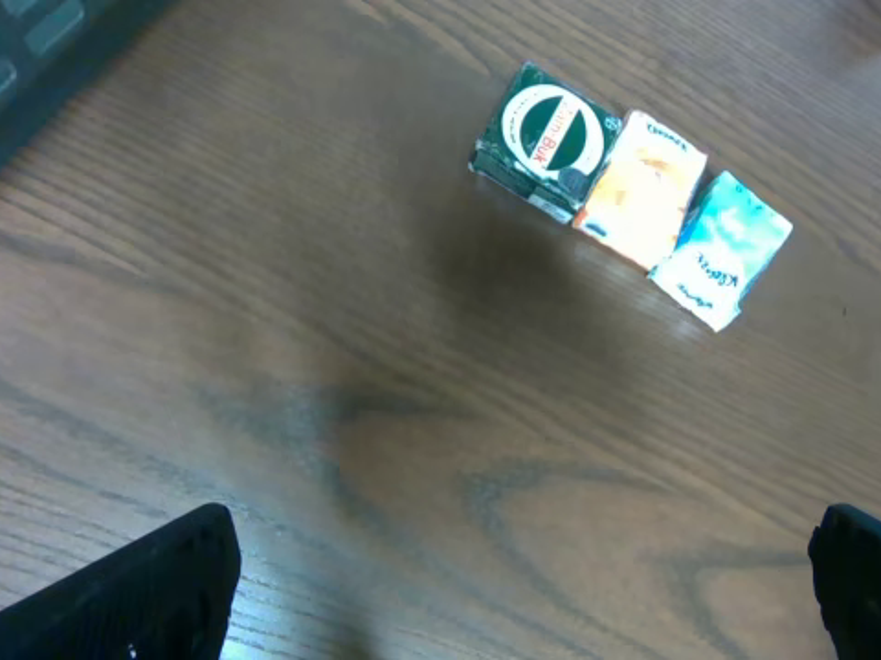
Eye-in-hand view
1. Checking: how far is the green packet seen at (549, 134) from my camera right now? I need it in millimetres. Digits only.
307
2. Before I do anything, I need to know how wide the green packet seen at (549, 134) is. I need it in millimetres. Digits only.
59
